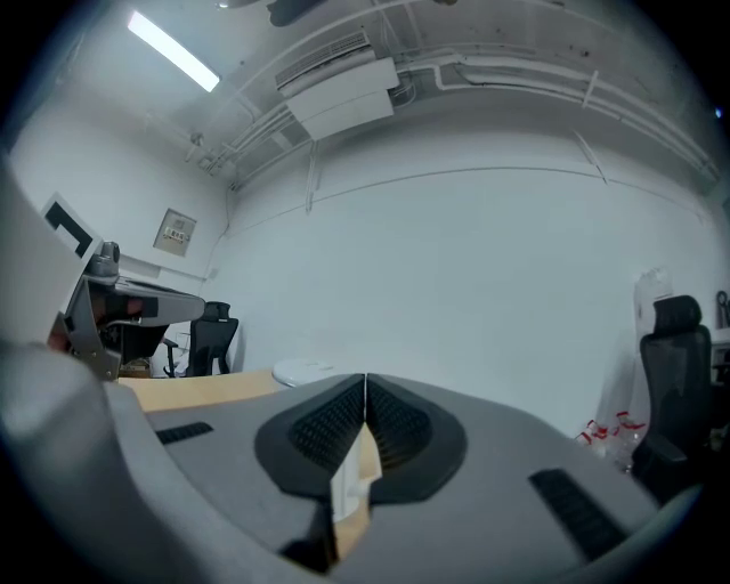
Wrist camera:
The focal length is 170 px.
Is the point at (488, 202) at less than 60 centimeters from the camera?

nope

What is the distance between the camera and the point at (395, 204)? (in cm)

approx. 102.4 centimeters

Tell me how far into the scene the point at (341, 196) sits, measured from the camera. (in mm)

approx. 1212 millimeters

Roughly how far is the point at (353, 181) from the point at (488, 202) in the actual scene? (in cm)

approx. 96.1 centimeters

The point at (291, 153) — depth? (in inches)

approx. 61.1 inches

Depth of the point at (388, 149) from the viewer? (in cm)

approx. 115.7 centimeters

